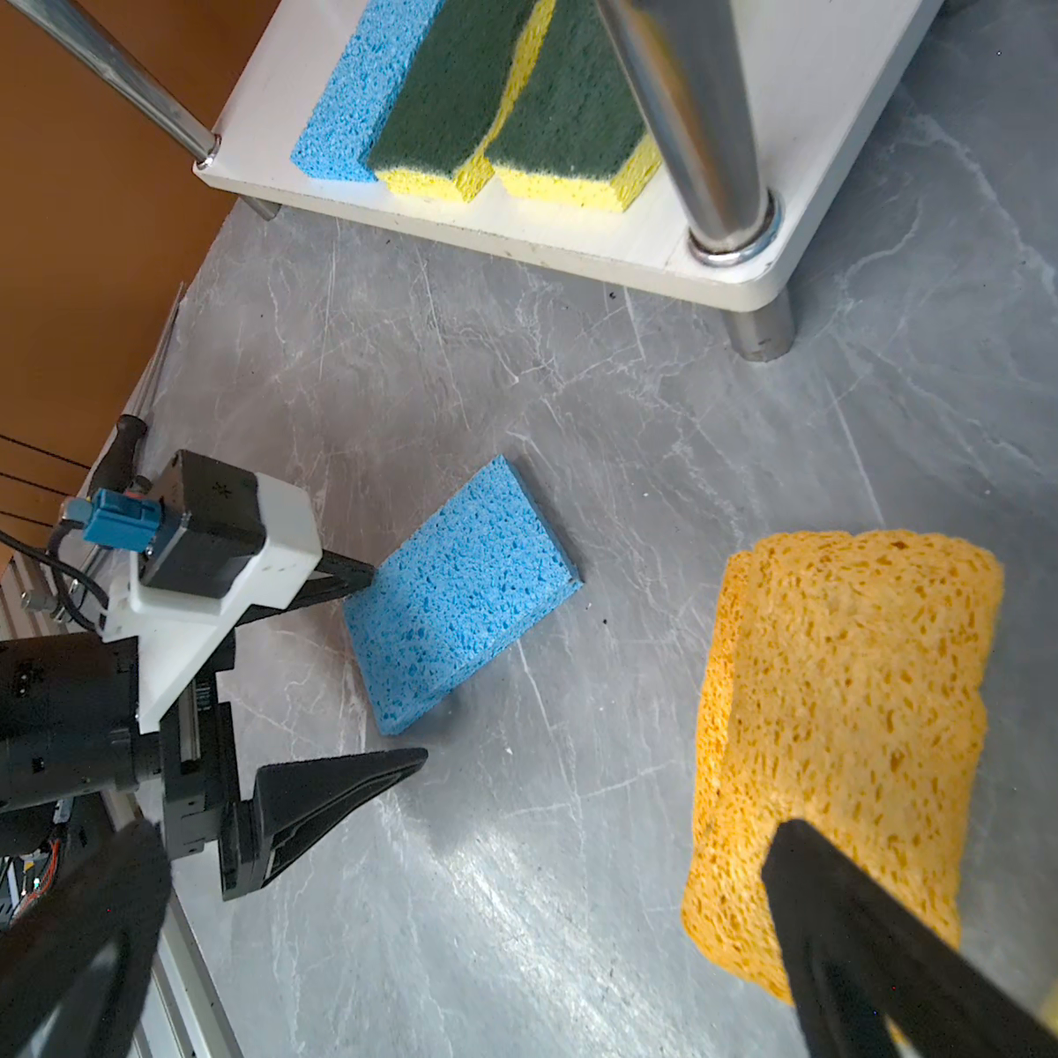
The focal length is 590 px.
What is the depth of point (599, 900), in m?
0.225
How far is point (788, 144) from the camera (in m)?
0.200
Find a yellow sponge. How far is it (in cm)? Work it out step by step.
Position in the image: (855, 729)
Opposite edges: (699, 747), (972, 781)
Apparent size = sqrt((972 - 699)**2 + (781 - 747)**2) = 275 px
Actual size ~ 7.1 cm
Distance = focal length * actual size / apparent size = 590 * 7.1 / 275 = 15.2 cm
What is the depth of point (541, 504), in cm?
29.1
